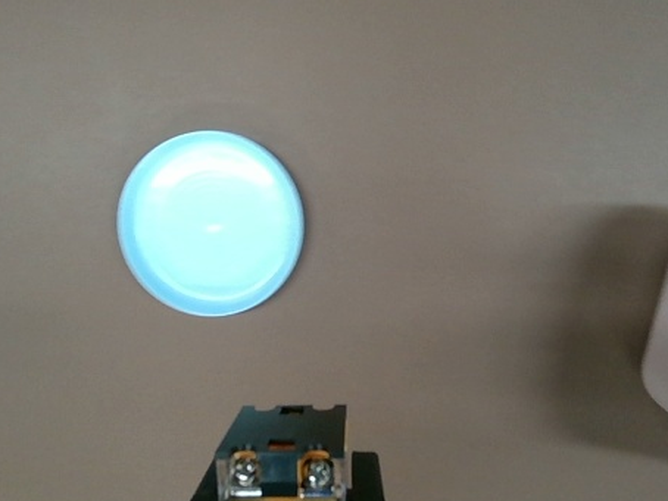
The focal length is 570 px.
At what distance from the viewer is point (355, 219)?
58.3 centimetres

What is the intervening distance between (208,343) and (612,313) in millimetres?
420

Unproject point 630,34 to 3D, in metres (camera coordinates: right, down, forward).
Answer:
(0.283, -0.206, 0.558)

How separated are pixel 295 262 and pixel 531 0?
0.340 m

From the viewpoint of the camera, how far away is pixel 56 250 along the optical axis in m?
0.600

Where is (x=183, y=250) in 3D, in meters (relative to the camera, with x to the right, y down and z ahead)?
(-0.156, 0.001, 0.590)

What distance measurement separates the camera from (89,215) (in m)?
0.596

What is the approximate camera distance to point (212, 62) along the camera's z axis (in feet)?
1.896

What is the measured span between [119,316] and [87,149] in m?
0.177

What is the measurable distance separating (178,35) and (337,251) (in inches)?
10.50

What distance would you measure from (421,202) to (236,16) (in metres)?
0.258

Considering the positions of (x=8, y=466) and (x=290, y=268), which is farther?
(x=8, y=466)

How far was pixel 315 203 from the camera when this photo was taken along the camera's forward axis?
0.584m

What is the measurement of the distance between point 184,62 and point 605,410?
560 mm

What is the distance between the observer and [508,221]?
0.577 meters

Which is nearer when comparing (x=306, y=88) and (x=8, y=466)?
(x=306, y=88)

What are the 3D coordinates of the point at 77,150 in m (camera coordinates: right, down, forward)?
(-0.265, -0.103, 0.591)

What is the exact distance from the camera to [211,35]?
576mm

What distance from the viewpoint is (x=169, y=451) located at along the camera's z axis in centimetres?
61.0

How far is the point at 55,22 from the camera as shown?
0.582 metres
